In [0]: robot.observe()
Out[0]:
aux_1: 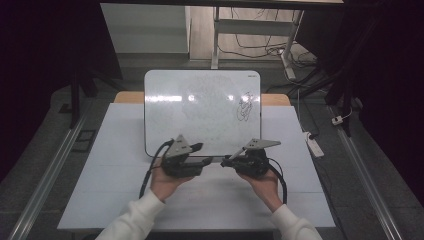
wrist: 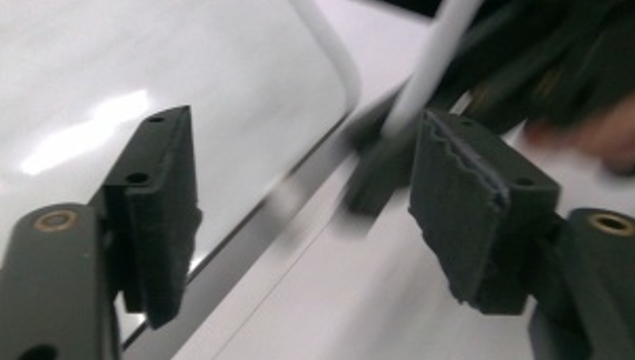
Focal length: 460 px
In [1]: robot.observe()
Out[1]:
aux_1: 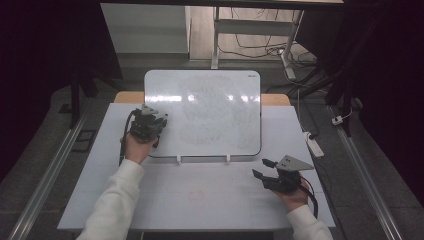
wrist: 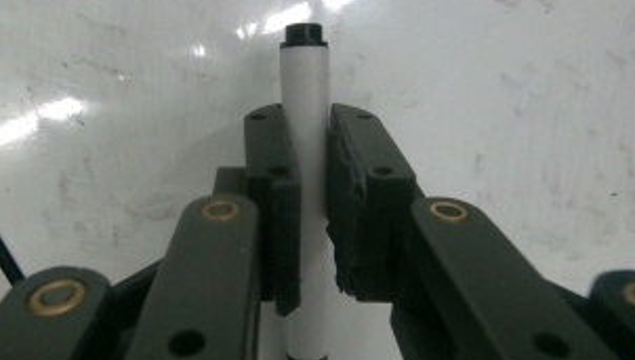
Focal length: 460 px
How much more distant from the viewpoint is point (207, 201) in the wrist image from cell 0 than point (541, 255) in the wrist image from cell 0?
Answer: Compared with point (541, 255) in the wrist image from cell 0, point (207, 201) in the wrist image from cell 0 is farther from the lens by 14.4 cm.
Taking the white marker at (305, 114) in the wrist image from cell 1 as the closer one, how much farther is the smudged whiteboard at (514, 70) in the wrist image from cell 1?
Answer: The smudged whiteboard at (514, 70) in the wrist image from cell 1 is more remote from the camera than the white marker at (305, 114) in the wrist image from cell 1 by 4.1 cm.
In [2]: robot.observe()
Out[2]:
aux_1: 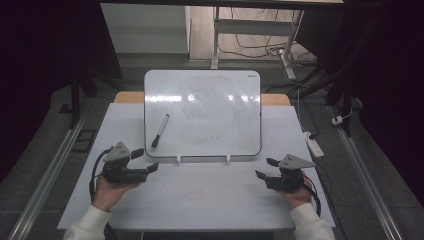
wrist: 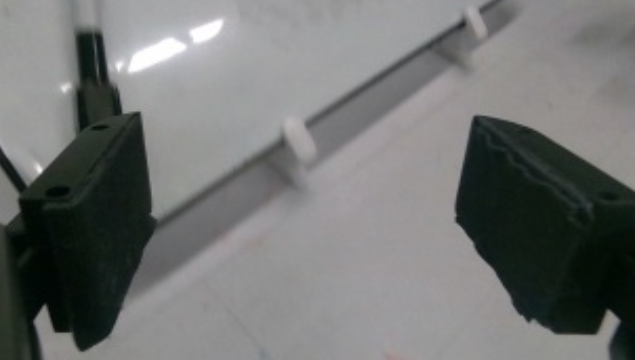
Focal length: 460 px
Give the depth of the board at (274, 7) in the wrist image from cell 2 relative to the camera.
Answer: The depth at the board at (274, 7) in the wrist image from cell 2 is 22.2 cm.
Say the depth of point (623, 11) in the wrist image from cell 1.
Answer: Looking through the camera, point (623, 11) in the wrist image from cell 1 is about 15.7 cm away.
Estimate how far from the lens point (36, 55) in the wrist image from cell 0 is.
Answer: The estimated depth of point (36, 55) in the wrist image from cell 0 from the camera is 18.9 cm.
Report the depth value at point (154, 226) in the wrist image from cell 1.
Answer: The depth at point (154, 226) in the wrist image from cell 1 is 10.2 cm.
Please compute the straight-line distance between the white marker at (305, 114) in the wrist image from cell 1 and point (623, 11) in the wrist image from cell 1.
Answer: As the crow flies, the white marker at (305, 114) in the wrist image from cell 1 to point (623, 11) in the wrist image from cell 1 is 12.3 cm.
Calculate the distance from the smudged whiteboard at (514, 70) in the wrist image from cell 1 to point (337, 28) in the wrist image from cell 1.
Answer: Between the smudged whiteboard at (514, 70) in the wrist image from cell 1 and point (337, 28) in the wrist image from cell 1, the distance is 5.9 cm.
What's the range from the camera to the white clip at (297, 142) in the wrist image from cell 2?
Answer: The distance between the lens and the white clip at (297, 142) in the wrist image from cell 2 is 21.8 cm.
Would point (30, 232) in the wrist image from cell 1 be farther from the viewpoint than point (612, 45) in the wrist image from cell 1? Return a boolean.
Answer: false
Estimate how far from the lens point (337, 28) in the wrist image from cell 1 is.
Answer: From the lens, point (337, 28) in the wrist image from cell 1 is about 11.7 cm away.
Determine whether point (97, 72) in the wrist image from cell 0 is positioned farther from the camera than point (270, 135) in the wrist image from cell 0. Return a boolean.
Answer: false
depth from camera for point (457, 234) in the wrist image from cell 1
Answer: Relative to the camera, point (457, 234) in the wrist image from cell 1 sits at a depth of 7.3 cm.
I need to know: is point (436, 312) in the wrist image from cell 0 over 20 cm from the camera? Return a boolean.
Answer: true
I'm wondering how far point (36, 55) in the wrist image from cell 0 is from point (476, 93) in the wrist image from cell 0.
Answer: Measured point to point, point (476, 93) in the wrist image from cell 0 and point (36, 55) in the wrist image from cell 0 are 18.4 cm apart.
